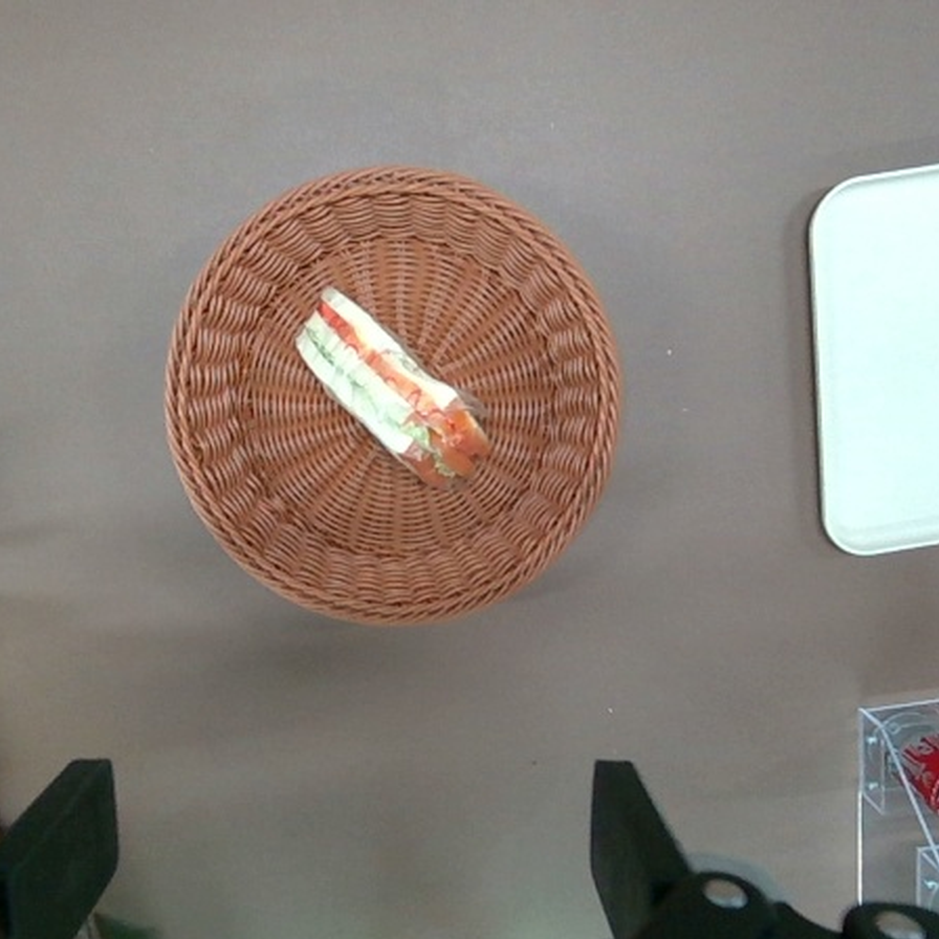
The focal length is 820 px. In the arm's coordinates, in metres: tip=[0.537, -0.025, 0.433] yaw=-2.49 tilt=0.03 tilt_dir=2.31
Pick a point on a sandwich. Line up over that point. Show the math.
Sandwich: at (388, 386)
Going straight down, the gripper lands at: (398, 473)
Offset right in the image ≈ -0.003 m
Offset up in the image ≈ 0.065 m
Image right, in the arm's axes = (cos(yaw), sin(yaw)) = (cos(-2.49), sin(-2.49)) = (-0.795, -0.606)
Image up, in the arm's axes = (-sin(yaw), cos(yaw)) = (0.606, -0.795)
Move = offset right × image right + offset up × image up = -0.003 × (-0.795, -0.606) + 0.065 × (0.606, -0.795) = (0.042, -0.050) m
New position = tip + move = (0.537, -0.025) + (0.042, -0.050) = (0.579, -0.075) m
Length of the move = √(0.042² + (-0.050)²) = 0.065 m
Lined up to begin with (within 0.02 m)? 0.065 ≥ 0.02, so no
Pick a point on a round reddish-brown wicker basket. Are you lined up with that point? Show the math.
Round reddish-brown wicker basket: at (227, 483)
Going straight down, the gripper lands at: (398, 473)
Offset right in the image ≈ -0.117 m
Offset up in the image ≈ -0.001 m
Image right, in the arm's axes = (cos(yaw), sin(yaw)) = (cos(-2.49), sin(-2.49)) = (-0.795, -0.606)
Image up, in the arm's axes = (-sin(yaw), cos(yaw)) = (0.606, -0.795)
Move = offset right × image right + offset up × image up = -0.117 × (-0.795, -0.606) + (-0.001) × (0.606, -0.795) = (0.092, 0.072) m
New position = tip + move = (0.537, -0.025) + (0.092, 0.072) = (0.629, 0.047) m
Length of the move = √(0.092² + 0.072²) = 0.117 m
Lined up (within 0.02 m)? 0.117 ≥ 0.02, so no
